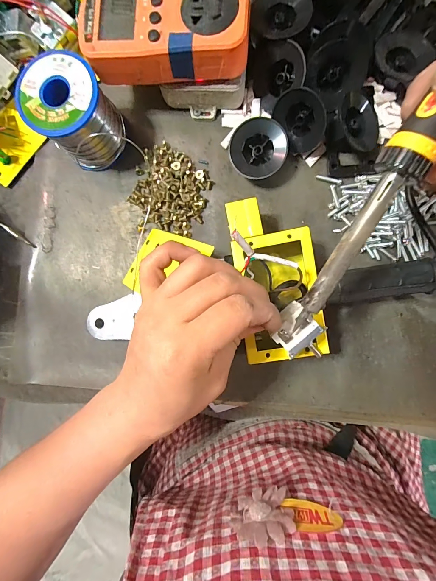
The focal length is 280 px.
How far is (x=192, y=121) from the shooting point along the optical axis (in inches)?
10.67

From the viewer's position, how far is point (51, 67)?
22.0 cm

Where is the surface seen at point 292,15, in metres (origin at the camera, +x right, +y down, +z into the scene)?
(0.061, -0.225, 0.233)

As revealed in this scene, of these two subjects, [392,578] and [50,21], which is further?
[50,21]

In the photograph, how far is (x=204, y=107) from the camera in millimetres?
264

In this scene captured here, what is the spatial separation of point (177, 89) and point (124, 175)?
3.52 inches

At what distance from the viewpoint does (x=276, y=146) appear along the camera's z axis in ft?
0.80

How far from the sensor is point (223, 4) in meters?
0.20

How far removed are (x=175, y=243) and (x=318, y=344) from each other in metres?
0.13

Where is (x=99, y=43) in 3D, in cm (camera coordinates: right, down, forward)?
(-8.9, -18.4, 21.2)

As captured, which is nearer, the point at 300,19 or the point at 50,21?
the point at 300,19

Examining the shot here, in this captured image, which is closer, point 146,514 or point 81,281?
point 146,514

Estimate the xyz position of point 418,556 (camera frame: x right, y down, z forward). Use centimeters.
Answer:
(11.0, 14.5, 15.6)

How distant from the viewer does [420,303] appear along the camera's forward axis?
249 millimetres

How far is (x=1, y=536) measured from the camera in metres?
0.17

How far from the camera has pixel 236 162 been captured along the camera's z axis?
0.25 meters

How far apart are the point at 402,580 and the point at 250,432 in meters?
0.16

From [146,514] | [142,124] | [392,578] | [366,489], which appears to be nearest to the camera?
[392,578]

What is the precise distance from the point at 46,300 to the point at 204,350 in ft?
0.67

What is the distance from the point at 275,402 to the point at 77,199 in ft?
0.88

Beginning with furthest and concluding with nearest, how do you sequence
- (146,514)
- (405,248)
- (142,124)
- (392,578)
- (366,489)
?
(142,124) → (405,248) → (366,489) → (146,514) → (392,578)

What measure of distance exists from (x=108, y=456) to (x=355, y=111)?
319 millimetres

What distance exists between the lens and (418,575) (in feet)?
0.48
